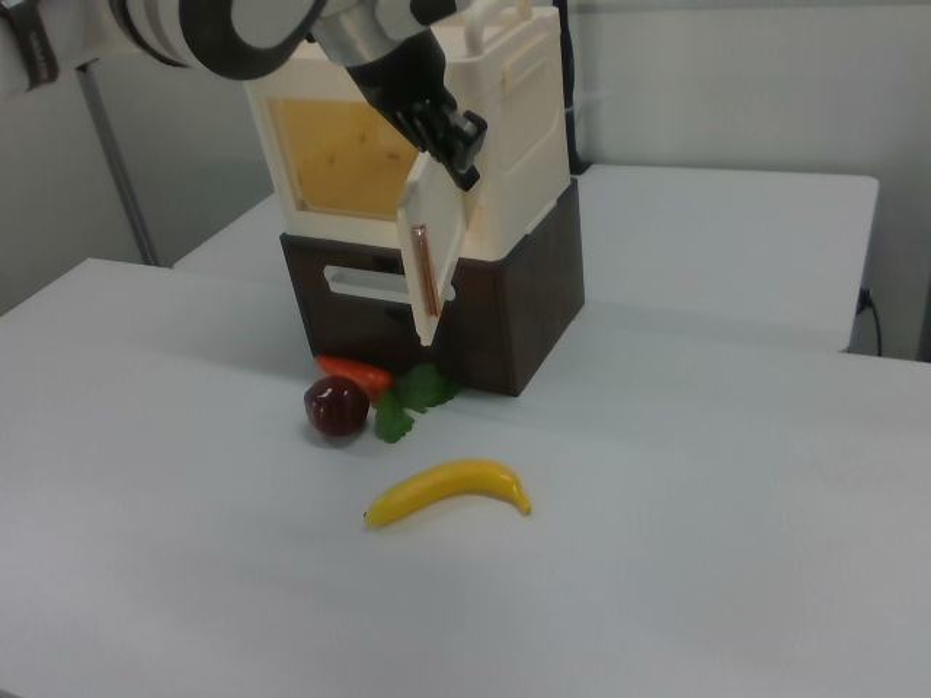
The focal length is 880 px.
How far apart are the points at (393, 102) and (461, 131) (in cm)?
6.3
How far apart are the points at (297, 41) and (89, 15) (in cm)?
15.1
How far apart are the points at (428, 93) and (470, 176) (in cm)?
11.6
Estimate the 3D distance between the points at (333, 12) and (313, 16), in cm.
4.3
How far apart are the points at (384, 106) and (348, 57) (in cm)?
5.8
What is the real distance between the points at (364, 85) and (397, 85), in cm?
2.9
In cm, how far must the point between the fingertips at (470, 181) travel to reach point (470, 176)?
2.2
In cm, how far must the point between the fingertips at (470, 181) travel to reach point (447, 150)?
6.2
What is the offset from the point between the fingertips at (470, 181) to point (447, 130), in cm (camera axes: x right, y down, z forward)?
-2.0, -2.7, -8.5
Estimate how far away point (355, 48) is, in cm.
65.9
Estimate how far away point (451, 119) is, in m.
0.729
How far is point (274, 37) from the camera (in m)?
0.578
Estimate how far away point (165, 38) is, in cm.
58.7
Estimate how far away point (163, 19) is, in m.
0.573
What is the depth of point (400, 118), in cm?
76.1
